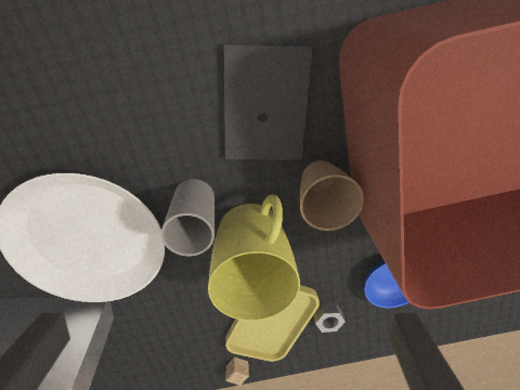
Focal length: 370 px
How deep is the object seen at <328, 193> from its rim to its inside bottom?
6.2 cm
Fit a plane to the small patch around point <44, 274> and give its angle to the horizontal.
42 deg
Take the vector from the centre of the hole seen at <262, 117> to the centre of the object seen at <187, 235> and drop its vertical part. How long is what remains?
12.7 cm
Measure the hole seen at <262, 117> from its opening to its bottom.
0.5 cm
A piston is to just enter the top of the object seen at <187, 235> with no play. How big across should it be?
4.7 cm
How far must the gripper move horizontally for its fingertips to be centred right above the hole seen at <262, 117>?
5.4 cm
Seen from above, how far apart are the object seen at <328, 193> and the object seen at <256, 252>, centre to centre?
11.1 cm
